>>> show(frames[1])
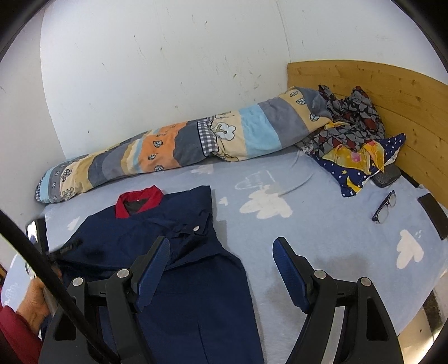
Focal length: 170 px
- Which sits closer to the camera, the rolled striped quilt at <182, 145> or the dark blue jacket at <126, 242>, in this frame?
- In this photo, of the rolled striped quilt at <182, 145> and the dark blue jacket at <126, 242>, the one closer to the camera is the dark blue jacket.
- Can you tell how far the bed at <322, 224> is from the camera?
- The range from the camera to the bed at <322, 224> is 33.8 centimetres.
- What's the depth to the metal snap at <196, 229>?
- The metal snap at <196, 229> lies at roughly 35.0 centimetres from the camera.
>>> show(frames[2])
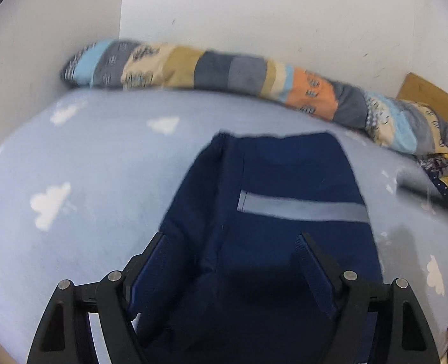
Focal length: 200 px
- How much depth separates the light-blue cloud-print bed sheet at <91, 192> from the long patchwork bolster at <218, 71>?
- The long patchwork bolster at <218, 71> sits deeper in the scene than the light-blue cloud-print bed sheet at <91, 192>, by 29.7 centimetres.
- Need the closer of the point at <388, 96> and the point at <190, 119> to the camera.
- Between the point at <388, 96> and the point at <190, 119>, the one that comes first in depth is the point at <190, 119>.
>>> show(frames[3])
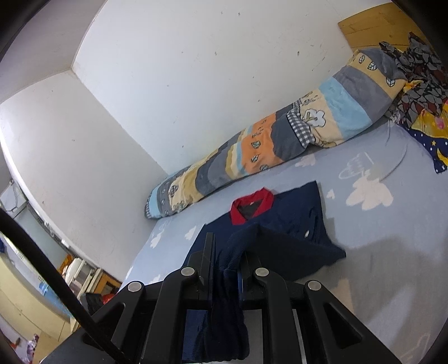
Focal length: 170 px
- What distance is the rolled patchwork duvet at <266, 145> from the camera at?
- The estimated depth of the rolled patchwork duvet at <266, 145> from the camera is 69.3 centimetres.
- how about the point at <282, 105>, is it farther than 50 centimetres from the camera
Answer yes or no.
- Yes
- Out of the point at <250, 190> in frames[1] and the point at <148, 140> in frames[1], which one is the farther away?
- When the point at <250, 190> in frames[1] and the point at <148, 140> in frames[1] are compared by camera distance, the farther is the point at <148, 140> in frames[1].
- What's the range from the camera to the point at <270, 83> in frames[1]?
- The camera is separated from the point at <270, 83> in frames[1] by 103.5 centimetres.
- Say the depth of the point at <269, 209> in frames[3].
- Relative to the camera, the point at <269, 209> in frames[3] sits at a depth of 52.0 centimetres.
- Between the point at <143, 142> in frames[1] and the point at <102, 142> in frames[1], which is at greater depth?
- As for the point at <143, 142> in frames[1] and the point at <102, 142> in frames[1], the farther away is the point at <102, 142> in frames[1].
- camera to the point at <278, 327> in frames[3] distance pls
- As far as I can tell, the point at <278, 327> in frames[3] is 4.4 centimetres from the camera.
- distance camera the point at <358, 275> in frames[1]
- The point at <358, 275> in frames[1] is at a depth of 21.6 centimetres.
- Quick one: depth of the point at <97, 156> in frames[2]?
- From where the picture was taken, the point at <97, 156> in frames[2] is about 31.9 centimetres away.
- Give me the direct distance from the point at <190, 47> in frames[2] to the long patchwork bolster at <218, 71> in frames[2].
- A straight line from the point at <190, 47> in frames[2] to the long patchwork bolster at <218, 71> in frames[2] would be 18.4 centimetres long.
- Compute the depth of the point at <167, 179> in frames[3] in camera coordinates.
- The distance from the camera to the point at <167, 179> in frames[3] is 138.1 centimetres.
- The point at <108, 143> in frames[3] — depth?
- Seen from the camera, the point at <108, 143> in frames[3] lies at a depth of 125.4 centimetres.
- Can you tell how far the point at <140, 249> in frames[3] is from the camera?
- Looking through the camera, the point at <140, 249> in frames[3] is about 118.0 centimetres away.
